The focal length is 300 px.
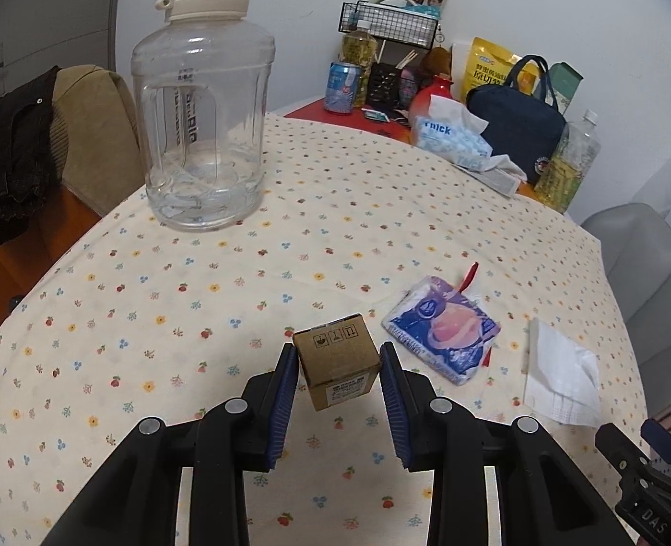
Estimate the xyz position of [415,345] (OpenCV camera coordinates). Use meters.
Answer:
(0.054, 0.049, 0.189)

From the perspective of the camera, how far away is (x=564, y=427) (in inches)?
6.35

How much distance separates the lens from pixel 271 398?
0.263 ft

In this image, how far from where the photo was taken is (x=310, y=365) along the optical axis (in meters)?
0.111

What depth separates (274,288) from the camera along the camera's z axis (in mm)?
215

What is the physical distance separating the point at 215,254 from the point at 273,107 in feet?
2.927

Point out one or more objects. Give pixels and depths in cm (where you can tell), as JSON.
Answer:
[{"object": "big clear water jug", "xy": [203, 109]}, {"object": "small brown cardboard box", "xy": [336, 365], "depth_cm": 11.4}]

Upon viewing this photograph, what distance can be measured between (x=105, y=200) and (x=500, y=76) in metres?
0.855

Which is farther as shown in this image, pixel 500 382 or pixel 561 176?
pixel 561 176

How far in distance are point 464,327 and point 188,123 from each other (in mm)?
246

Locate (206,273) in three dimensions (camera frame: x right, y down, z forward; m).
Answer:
(-0.100, 0.001, 0.213)

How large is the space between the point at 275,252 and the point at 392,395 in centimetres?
17.4

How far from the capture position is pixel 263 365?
17.2 centimetres

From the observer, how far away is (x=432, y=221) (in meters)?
0.312

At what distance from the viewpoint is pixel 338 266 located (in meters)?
0.241

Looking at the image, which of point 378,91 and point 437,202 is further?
point 378,91

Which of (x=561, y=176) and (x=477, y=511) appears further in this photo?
(x=561, y=176)

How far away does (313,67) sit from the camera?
0.782m
